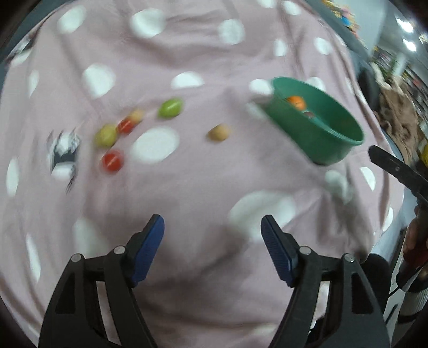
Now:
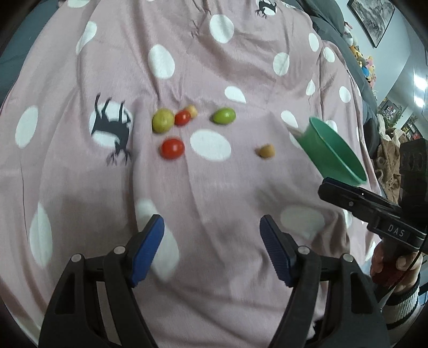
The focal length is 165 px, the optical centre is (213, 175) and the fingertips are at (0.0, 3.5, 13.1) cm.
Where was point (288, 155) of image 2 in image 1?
[249, 130]
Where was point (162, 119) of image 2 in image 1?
[102, 136]
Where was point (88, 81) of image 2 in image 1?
[41, 125]
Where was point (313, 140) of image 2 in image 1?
[280, 106]
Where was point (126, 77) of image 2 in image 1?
[69, 108]
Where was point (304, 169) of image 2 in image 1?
[269, 143]
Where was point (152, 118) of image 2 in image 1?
[94, 138]
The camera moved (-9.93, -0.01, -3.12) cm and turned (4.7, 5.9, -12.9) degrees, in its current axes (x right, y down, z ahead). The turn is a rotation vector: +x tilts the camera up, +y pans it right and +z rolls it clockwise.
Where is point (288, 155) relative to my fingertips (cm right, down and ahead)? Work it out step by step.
Same point in image 1: (249, 130)
Lens distortion: too large to triangulate
Estimated depth ~ 28.9 cm
Right of the camera ~ 14.2 cm
Down from the camera ~ -3.9 cm
Offset = (right, down, depth) - fingertips = (14.2, -3.9, 28.9) - (0.0, 3.5, 13.1) = (14.2, -7.4, 15.8) cm
Between the fingers? no
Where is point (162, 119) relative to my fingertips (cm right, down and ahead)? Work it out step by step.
Same point in image 1: (102, 136)
Lens distortion: too large to triangulate
Estimated depth ~ 22.7 cm
Right of the camera ~ -7.7 cm
Down from the camera ~ -8.3 cm
Offset = (right, down, depth) - fingertips = (-7.7, -8.3, 22.7) - (0.0, 3.5, 13.1) = (-7.7, -11.8, 9.6) cm
Between the fingers? no
